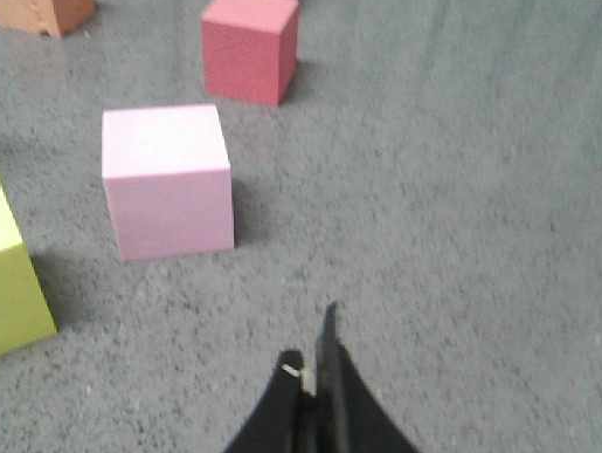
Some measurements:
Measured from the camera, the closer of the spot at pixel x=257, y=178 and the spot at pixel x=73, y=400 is the spot at pixel x=73, y=400.
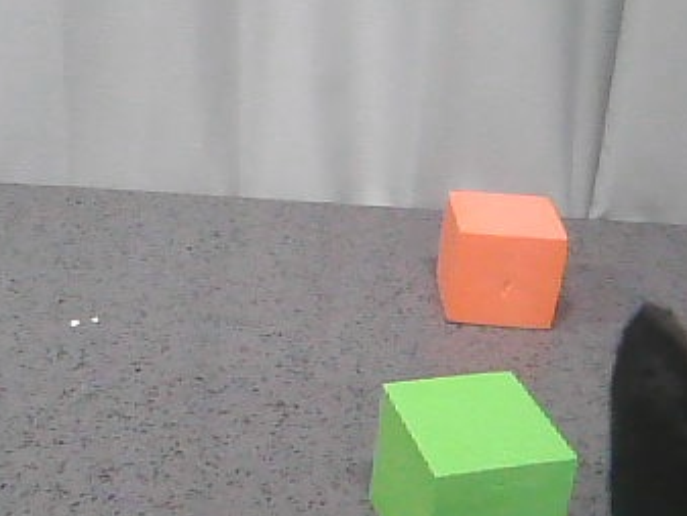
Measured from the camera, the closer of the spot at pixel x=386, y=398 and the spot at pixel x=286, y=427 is the spot at pixel x=386, y=398.
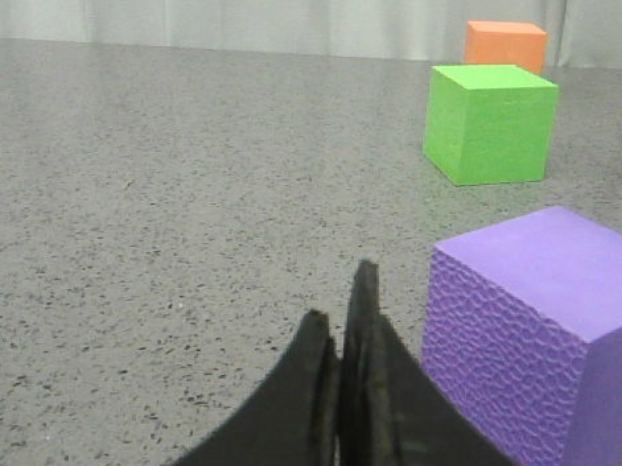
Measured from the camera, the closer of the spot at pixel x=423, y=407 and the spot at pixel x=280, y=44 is the spot at pixel x=423, y=407.
